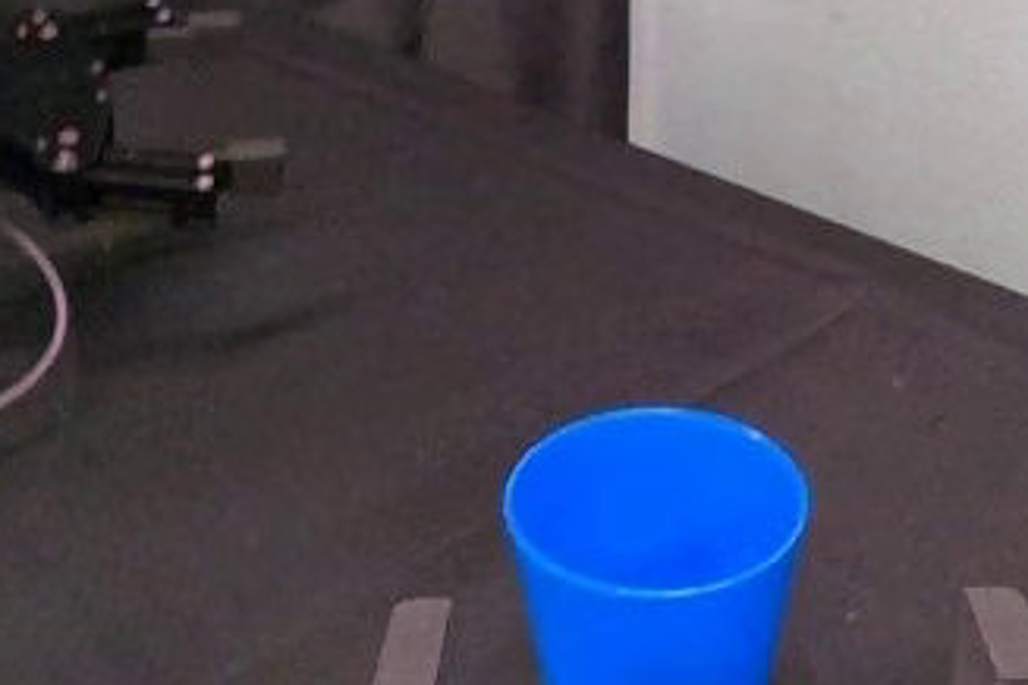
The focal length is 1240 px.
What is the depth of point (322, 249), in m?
0.546
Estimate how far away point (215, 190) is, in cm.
40.2
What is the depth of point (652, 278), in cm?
52.0
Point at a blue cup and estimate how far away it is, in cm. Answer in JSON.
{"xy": [655, 520], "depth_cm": 30.0}
